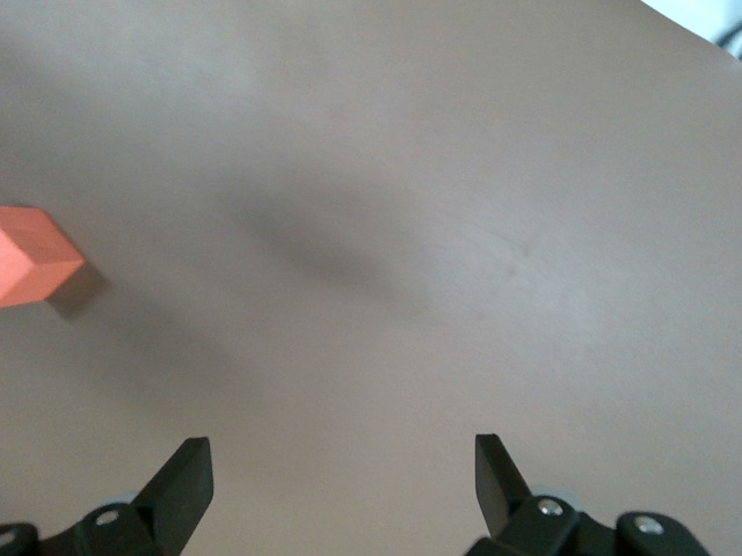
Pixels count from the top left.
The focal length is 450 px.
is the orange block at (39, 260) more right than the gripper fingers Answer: No.
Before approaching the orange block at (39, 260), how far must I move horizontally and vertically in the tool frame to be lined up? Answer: 0.253 metres to the left and 0.053 metres up.
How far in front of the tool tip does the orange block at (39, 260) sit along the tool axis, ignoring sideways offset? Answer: ~0.199 metres.
